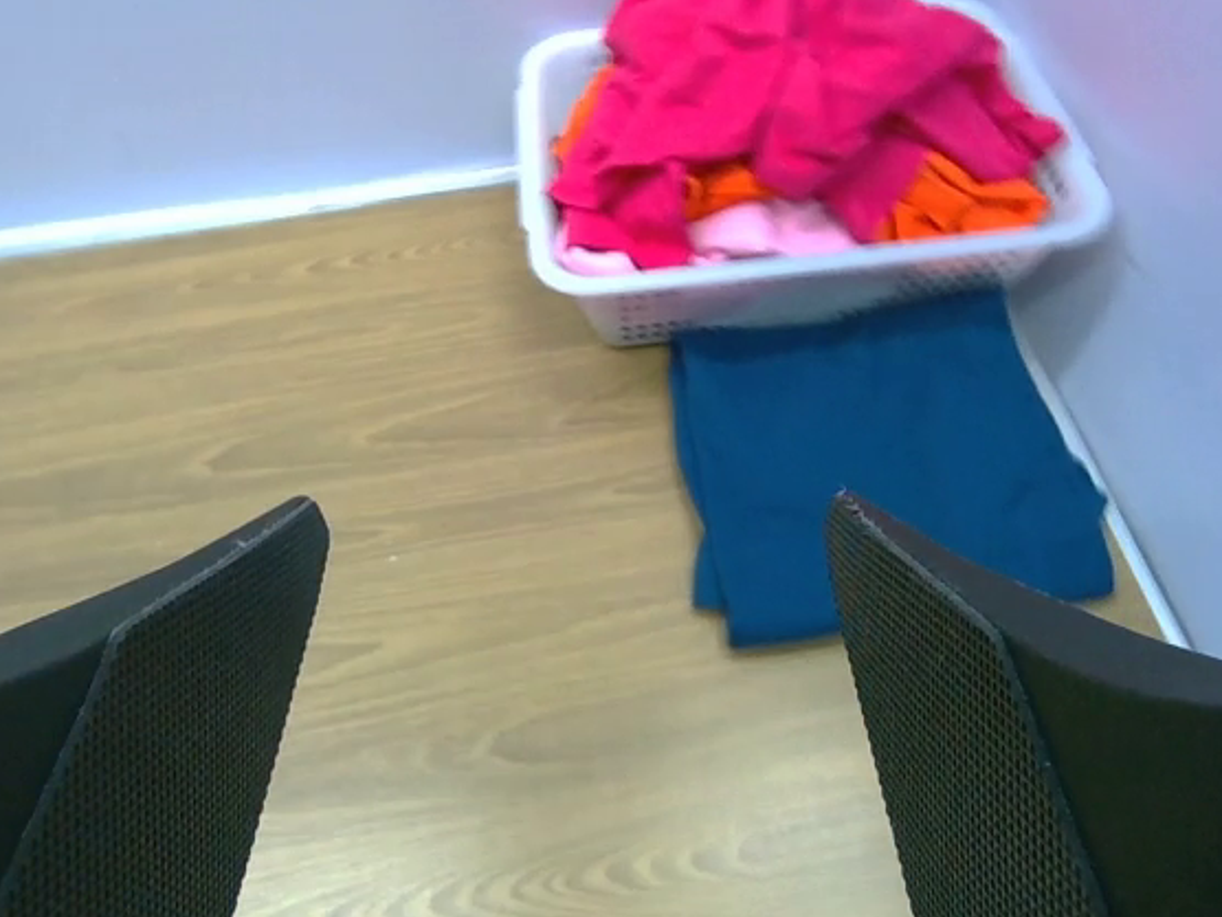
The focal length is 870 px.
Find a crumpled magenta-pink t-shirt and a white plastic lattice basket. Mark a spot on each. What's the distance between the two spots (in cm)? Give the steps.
Crumpled magenta-pink t-shirt: at (774, 69), depth ≈ 49.7 cm
White plastic lattice basket: at (818, 300), depth ≈ 54.9 cm
Offset across the image ≈ 13.3 cm
Depth offset = 54.9 - 49.7 = 5.2 cm
Distance = √(offset across the image² + depth offset²) = √(13.3² + 5.2²) = 14.3 cm
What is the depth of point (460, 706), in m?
0.467
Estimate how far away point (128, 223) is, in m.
0.723
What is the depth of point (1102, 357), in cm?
55.5
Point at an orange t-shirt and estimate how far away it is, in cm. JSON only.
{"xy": [950, 201], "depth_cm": 52.9}
